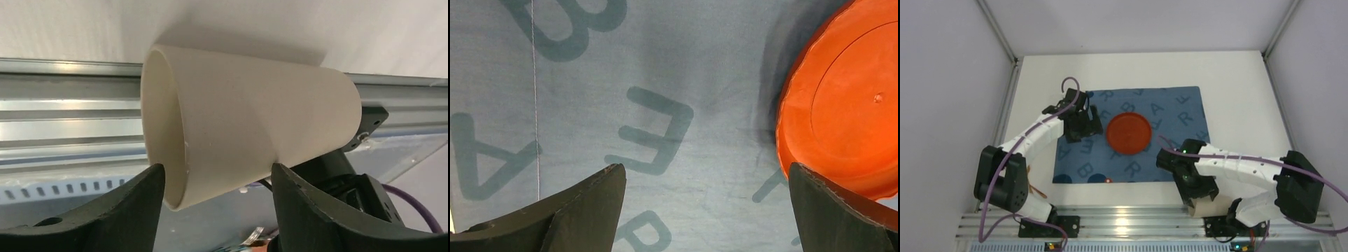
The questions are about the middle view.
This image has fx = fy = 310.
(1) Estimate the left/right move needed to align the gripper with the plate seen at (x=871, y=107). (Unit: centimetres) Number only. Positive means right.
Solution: 12.1
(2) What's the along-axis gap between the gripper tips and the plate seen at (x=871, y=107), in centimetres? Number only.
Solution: 7.6
